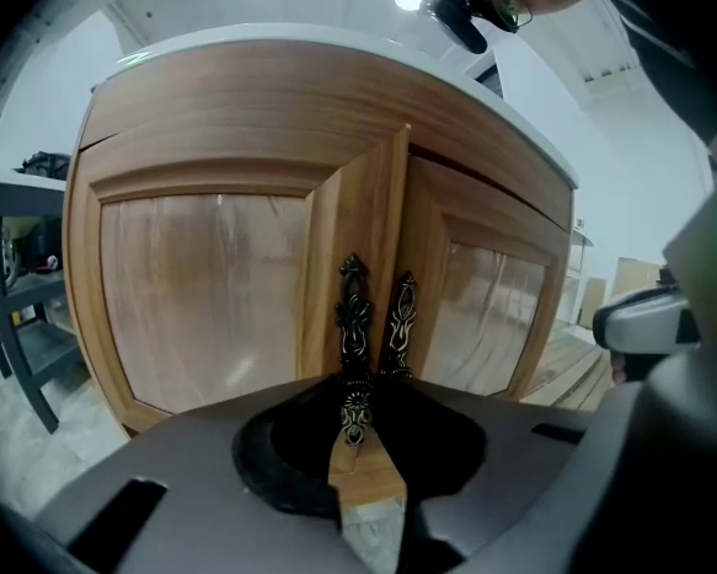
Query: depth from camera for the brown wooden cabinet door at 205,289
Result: Approximately 10.4 centimetres.
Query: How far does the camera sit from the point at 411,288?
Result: Approximately 11.2 centimetres.
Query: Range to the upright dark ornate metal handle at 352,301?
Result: Approximately 10.1 centimetres.
